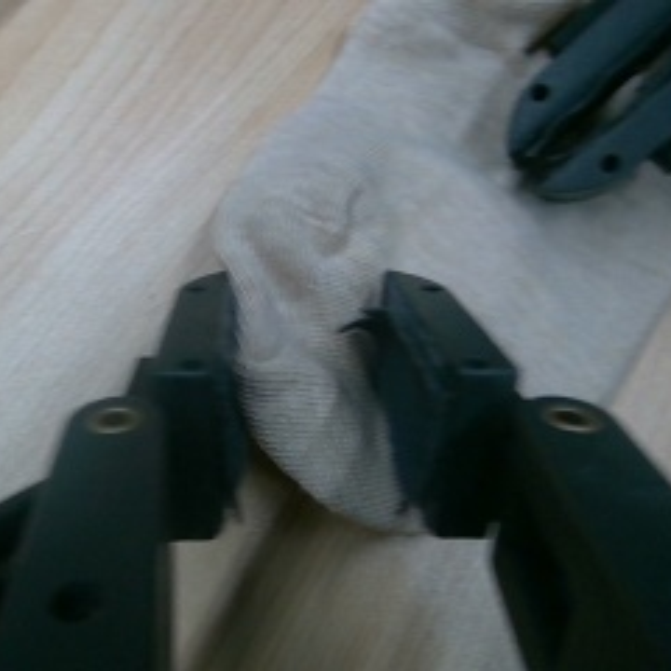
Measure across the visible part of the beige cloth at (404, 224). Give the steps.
Actual size ≈ 7.7 cm
Edge pixels: (274, 133), (619, 377)
Size in pixels = √((619 − 274)² + (377 − 133)²) = 423 px
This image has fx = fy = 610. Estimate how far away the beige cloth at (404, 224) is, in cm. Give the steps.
Distance from the camera = focal length × actual size ÷ size in pixels = 610 × 7.7 ÷ 423 = 11.1 cm
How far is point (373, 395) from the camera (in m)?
0.093
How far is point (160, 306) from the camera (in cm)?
11.6
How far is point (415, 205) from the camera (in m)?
0.106
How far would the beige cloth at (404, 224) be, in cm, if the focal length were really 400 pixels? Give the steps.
Distance from the camera = focal length × actual size ÷ size in pixels = 400 × 7.7 ÷ 423 = 7.3 cm
